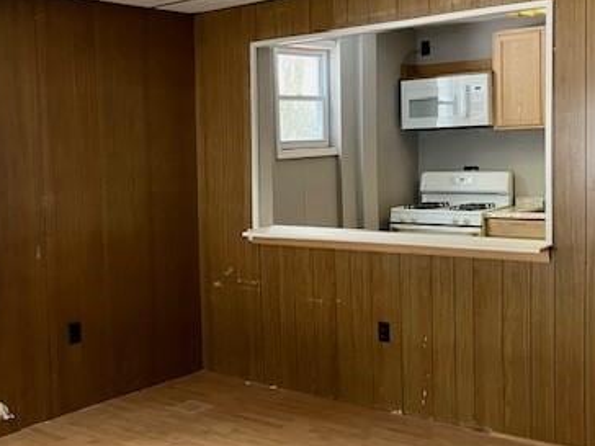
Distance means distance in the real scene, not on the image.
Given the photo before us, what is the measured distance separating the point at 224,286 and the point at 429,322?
4.62 ft

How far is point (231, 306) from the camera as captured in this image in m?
5.29

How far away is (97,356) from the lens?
4.78 metres

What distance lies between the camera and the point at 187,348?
5.37m

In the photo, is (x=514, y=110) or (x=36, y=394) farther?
(x=514, y=110)

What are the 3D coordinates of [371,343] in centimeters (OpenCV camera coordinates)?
(39, 65, 468)

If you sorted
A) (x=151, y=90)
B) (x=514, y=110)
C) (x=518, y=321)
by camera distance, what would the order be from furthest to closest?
(x=514, y=110) → (x=151, y=90) → (x=518, y=321)

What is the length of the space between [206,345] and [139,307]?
616mm

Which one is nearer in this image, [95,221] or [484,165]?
[95,221]

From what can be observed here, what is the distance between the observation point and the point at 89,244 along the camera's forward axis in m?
4.71

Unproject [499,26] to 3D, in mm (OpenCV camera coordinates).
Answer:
(1494, -1461, 6625)

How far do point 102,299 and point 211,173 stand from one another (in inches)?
42.2

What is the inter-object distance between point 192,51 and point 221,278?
1413 mm

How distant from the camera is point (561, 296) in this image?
158 inches

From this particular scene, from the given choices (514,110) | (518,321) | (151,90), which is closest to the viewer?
(518,321)

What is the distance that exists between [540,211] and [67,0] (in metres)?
3.63

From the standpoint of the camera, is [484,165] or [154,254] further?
[484,165]

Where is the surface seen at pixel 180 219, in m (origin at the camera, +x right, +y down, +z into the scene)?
(-0.72, -0.02, 5.30)

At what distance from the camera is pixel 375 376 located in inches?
184

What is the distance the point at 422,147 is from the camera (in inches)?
284

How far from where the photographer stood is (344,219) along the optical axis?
6569 millimetres

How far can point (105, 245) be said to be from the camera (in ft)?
15.8

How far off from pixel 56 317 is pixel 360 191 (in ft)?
9.43
